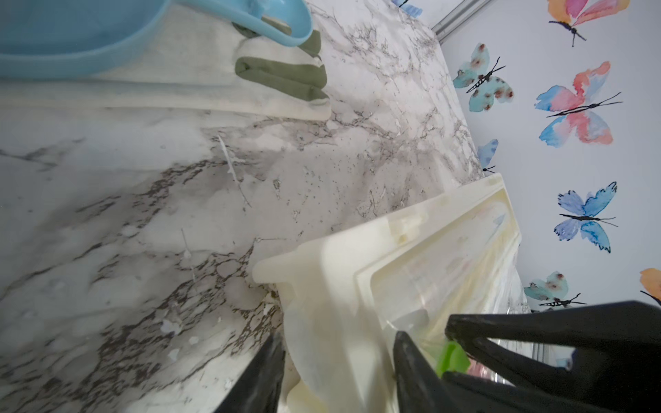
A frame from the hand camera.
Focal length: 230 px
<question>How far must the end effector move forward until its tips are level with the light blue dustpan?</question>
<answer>5.8 cm</answer>
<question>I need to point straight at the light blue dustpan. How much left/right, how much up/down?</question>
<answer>11.7 cm to the left, 10.5 cm up</answer>
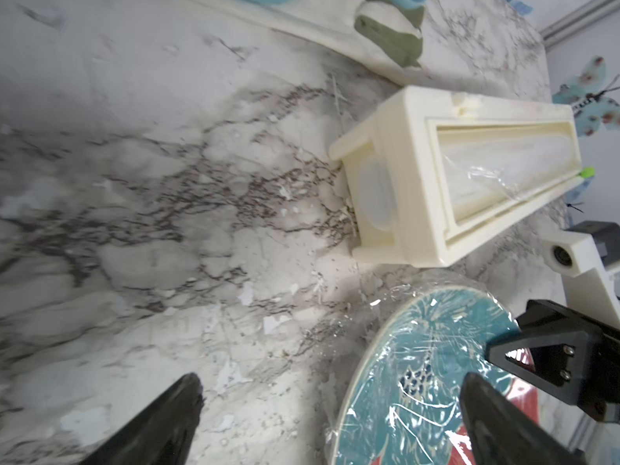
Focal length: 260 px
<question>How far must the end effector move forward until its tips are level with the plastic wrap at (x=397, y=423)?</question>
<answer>5.3 cm</answer>
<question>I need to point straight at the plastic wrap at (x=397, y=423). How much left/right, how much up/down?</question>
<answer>5.2 cm to the right, 11.7 cm down</answer>
